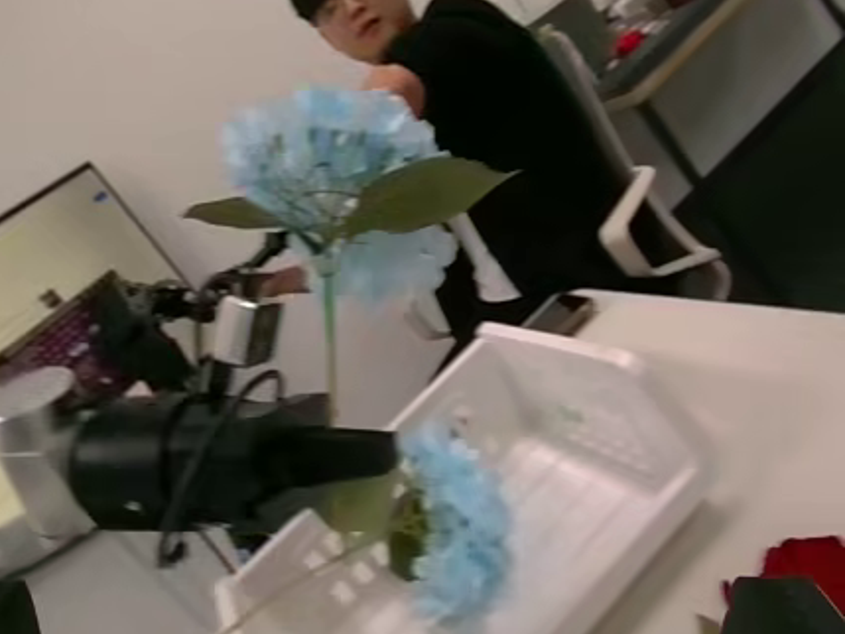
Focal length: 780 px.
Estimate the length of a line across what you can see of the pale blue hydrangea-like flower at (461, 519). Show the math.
True span ≈ 7.3 cm
Edges: (428, 523), (510, 515)
Span in the image = √((510 - 428)² + (523 - 515)²) = 82 px
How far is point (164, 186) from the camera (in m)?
2.27
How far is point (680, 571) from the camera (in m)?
0.53
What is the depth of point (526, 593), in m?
0.60
